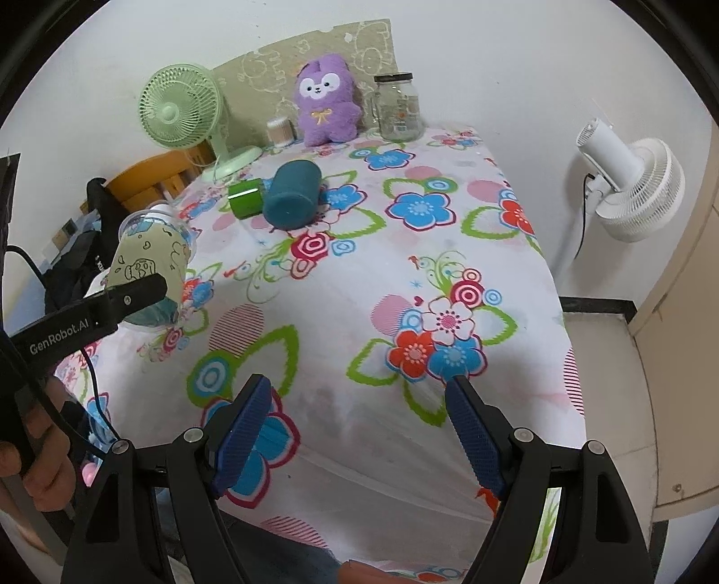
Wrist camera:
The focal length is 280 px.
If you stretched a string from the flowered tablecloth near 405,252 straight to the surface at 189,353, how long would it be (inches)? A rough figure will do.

9in

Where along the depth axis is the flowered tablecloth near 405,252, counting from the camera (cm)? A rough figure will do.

26cm

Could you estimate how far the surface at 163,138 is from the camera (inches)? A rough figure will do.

17in

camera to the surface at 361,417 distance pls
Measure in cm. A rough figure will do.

17cm

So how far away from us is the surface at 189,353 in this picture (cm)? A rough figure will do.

23cm

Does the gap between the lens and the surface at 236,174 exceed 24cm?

Yes

